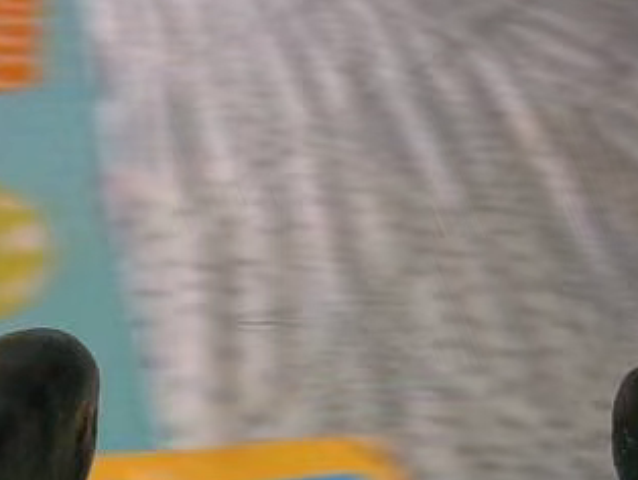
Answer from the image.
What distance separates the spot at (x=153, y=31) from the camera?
48.7 cm
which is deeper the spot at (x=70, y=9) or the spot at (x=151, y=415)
the spot at (x=70, y=9)
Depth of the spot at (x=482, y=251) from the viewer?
39.3 cm
